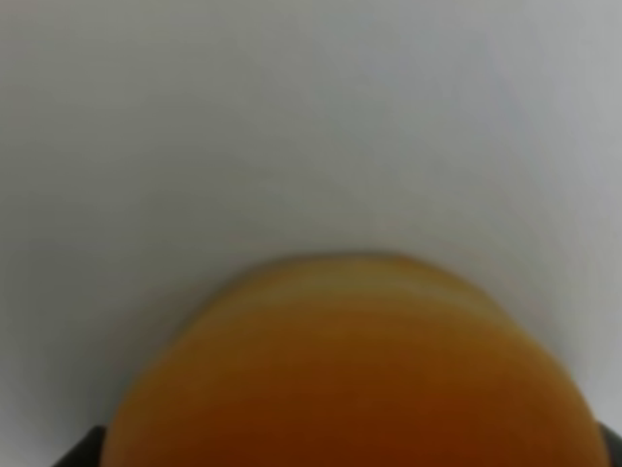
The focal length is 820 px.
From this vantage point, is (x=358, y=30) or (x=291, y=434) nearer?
(x=291, y=434)

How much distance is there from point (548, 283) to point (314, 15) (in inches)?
2.05

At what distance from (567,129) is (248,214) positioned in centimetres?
4.5

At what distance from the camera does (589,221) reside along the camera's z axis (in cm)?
11.7

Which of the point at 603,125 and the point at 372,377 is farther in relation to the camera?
the point at 603,125

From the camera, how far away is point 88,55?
103 millimetres

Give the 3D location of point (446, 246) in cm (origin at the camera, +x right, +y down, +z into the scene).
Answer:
(1.9, 0.2, 11.7)

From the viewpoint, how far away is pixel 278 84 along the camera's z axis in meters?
0.106

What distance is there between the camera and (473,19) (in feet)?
0.338

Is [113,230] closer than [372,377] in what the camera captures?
No

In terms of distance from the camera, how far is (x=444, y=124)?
4.29 inches

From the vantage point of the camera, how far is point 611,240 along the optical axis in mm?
118

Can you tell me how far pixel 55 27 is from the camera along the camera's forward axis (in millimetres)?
102

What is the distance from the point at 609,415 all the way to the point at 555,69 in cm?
6.0

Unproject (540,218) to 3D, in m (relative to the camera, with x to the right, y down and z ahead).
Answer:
(0.032, -0.002, 0.116)

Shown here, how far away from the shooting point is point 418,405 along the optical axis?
0.272ft

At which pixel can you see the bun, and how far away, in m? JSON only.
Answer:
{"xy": [357, 425], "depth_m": 0.081}

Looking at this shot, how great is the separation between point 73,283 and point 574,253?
7.2 centimetres
